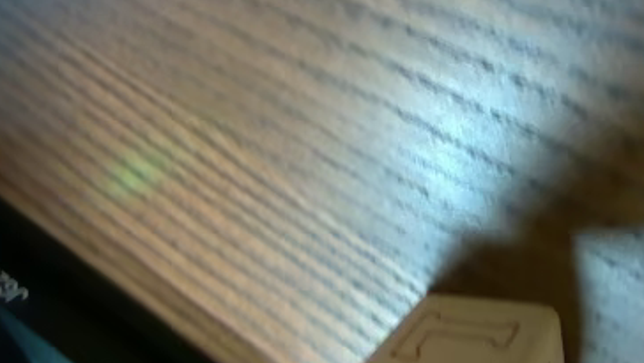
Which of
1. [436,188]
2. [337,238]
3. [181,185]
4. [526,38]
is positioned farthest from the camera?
[181,185]

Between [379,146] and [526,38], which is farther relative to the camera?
[379,146]

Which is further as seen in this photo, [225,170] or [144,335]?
[144,335]

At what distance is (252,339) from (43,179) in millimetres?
83

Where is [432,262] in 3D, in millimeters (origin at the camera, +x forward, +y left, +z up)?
(117, -23, -17)

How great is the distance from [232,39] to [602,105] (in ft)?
0.24

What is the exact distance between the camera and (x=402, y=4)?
0.312ft

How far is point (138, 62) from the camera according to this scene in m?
0.14

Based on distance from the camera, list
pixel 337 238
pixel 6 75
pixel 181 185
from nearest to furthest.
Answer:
pixel 337 238 < pixel 181 185 < pixel 6 75

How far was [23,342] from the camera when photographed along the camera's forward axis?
7.11 inches

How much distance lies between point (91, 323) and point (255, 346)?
54 mm

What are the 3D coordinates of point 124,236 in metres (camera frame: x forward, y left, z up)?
(0.180, 0.058, -0.017)

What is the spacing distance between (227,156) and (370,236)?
0.128 feet

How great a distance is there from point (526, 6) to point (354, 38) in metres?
0.03

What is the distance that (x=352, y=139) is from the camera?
0.11 metres

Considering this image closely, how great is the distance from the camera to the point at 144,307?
0.634 ft

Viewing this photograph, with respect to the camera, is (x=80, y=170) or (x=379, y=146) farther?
(x=80, y=170)

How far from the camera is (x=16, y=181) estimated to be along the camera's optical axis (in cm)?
20.0

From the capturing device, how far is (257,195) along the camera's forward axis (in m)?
0.14

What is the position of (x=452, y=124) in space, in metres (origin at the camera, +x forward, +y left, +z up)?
(0.100, -0.023, 0.010)

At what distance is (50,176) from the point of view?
18.6 centimetres

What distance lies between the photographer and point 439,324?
0.362 ft

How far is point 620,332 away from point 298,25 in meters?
0.08
